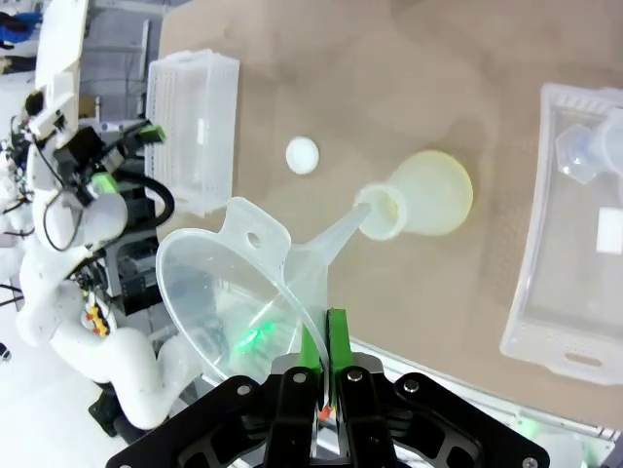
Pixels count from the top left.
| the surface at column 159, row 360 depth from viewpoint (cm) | 72.2 |
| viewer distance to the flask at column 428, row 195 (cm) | 31.5 |
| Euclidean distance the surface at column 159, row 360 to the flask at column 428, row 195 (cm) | 69.4 |
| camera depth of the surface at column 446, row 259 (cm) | 43.2 |
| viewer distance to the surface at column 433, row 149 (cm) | 41.0 |
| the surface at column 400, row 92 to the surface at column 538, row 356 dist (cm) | 35.8 |
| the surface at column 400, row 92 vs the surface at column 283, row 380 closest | surface at column 283, row 380 |
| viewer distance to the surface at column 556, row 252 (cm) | 34.5 |
